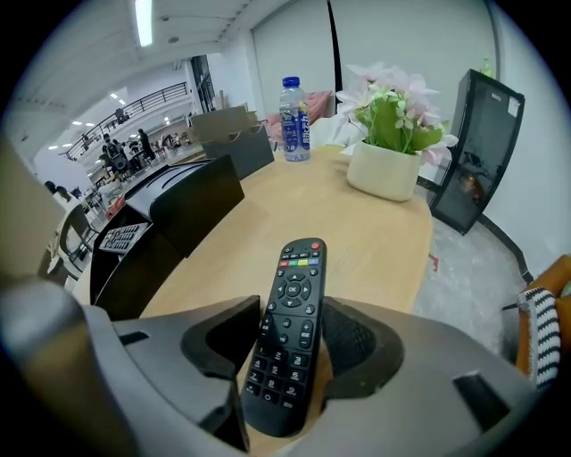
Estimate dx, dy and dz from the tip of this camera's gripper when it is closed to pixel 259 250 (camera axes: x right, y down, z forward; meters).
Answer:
(-0.025, -0.031, 0.044)

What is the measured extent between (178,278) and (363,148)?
313mm

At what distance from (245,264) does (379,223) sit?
174 mm

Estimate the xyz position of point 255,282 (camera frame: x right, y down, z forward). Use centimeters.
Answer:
(-3.1, 5.0, 12.4)

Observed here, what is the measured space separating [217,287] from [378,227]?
20.2cm

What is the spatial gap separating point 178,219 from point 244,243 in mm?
85

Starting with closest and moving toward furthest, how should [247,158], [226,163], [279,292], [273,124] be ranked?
[279,292] < [226,163] < [247,158] < [273,124]

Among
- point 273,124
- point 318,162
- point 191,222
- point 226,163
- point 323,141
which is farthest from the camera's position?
point 273,124

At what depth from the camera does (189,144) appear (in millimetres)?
4414

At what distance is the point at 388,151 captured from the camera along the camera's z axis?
0.148 metres

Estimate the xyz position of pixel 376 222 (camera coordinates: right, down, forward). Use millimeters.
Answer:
(118, -11, 161)

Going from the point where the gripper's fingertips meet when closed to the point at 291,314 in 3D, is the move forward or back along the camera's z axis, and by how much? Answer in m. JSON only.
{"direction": "back", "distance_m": 0.018}

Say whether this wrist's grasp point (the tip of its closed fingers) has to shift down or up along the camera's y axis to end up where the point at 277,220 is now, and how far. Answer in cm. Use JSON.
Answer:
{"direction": "up", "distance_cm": 6.7}

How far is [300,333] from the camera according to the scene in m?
0.078

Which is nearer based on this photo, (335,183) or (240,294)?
(240,294)

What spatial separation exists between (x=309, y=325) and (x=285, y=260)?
5.4 centimetres

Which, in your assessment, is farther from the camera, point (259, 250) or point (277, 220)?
point (277, 220)

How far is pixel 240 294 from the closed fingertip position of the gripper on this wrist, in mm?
39

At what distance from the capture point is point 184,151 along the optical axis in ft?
9.676

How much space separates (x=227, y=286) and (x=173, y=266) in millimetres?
87

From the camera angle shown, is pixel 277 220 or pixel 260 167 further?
pixel 260 167

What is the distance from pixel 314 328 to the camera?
0.256 ft

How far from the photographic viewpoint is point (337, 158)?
0.338m

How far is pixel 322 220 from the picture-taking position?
0.174 m

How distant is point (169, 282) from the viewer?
0.127 metres

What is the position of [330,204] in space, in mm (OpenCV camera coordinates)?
(64, -39, 195)

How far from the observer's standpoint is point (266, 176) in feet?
0.962
